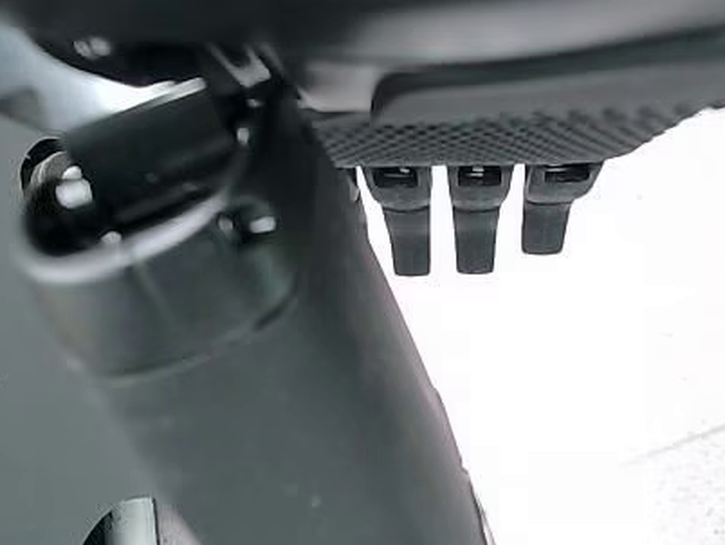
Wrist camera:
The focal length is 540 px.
1. Am I right that point 493,387 is closer to the camera than point 300,101, or not?
no
2. Am I right that point 264,103 is closer to the camera than point 565,370, or not?
yes
3. What's the depth to point 388,489, in cm?
~7.0 cm
4. Tell me how far into the scene point 305,166 sits, measured from the camera. Measure in cm.
~6.3 cm
5. Give the depth of point 359,233 relative to the camera. Measure in cm.
~6.9 cm
6. Give me the direct distance from point 300,101 to point 493,387. Measure in cm.
~53.3 cm
